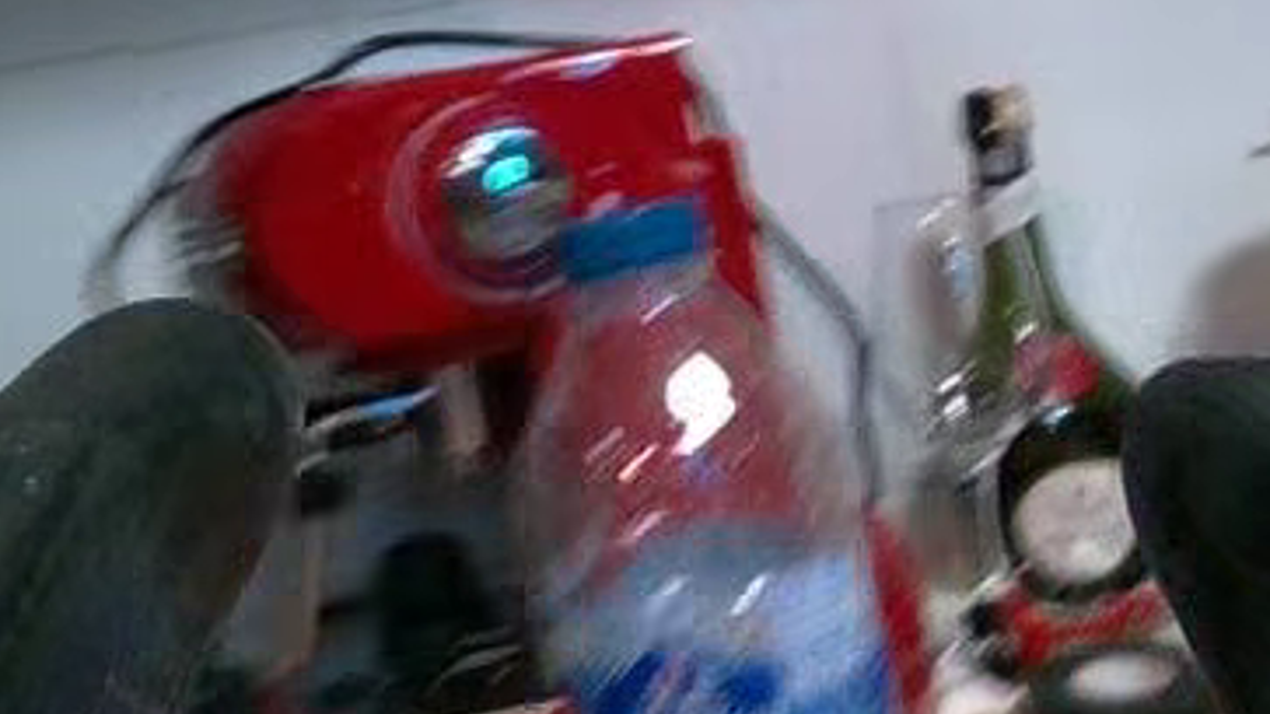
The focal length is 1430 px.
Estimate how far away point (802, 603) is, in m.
0.265
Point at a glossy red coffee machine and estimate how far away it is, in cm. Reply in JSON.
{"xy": [383, 215], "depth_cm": 50.0}
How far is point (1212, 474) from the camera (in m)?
0.089
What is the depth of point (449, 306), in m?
0.506
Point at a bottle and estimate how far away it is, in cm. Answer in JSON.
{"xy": [687, 488], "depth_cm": 26.3}
